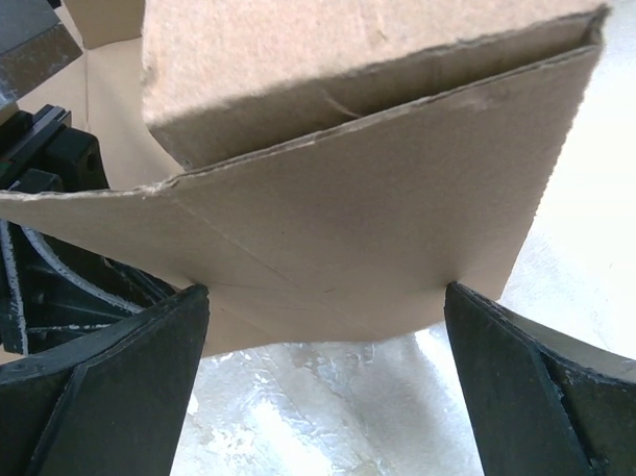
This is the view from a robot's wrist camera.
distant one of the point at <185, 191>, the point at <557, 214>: The point at <557, 214>.
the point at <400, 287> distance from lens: 0.151 m.
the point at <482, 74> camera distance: 0.062 m.
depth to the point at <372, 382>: 0.227 m.
